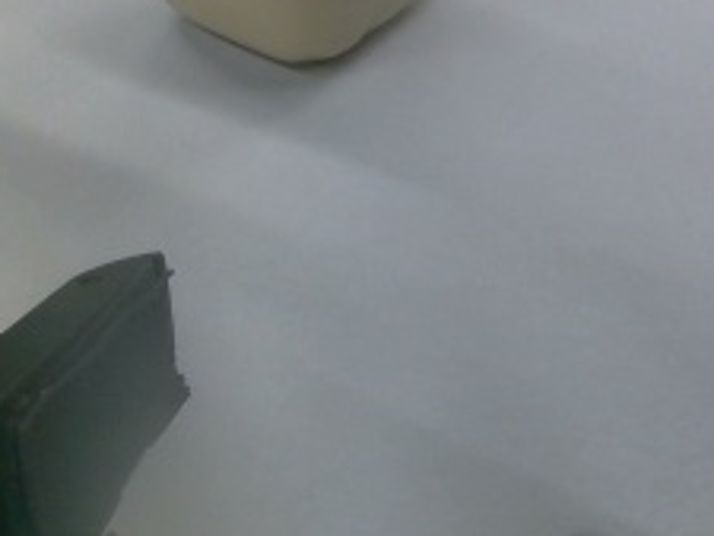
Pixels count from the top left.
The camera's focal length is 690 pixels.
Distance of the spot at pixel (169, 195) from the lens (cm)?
19.7 cm.
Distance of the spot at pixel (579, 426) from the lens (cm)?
14.8 cm.
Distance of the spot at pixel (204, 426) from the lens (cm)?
15.5 cm.
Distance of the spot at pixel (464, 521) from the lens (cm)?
13.8 cm.
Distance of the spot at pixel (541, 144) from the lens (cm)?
20.0 cm.
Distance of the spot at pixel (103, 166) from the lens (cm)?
20.6 cm.
